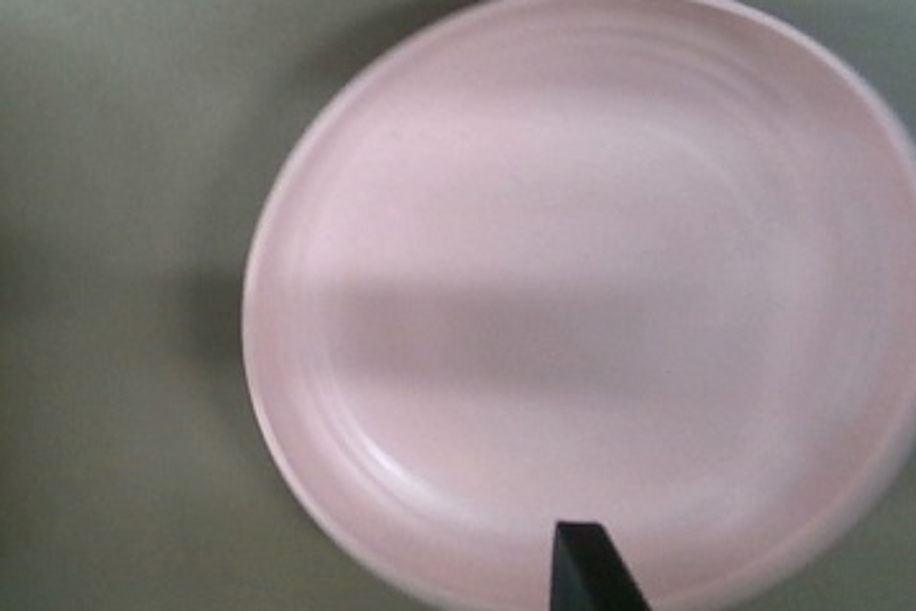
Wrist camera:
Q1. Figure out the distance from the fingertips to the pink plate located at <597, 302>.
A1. Something like 6.7 inches.

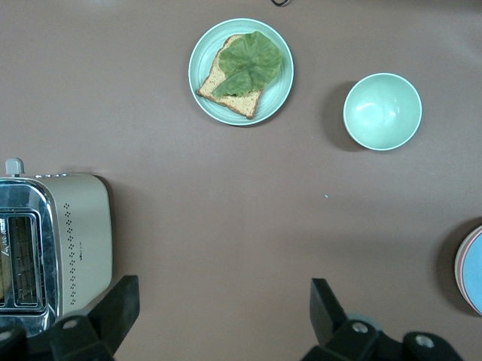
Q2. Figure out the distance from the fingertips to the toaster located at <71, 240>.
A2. Something like 15.9 inches.

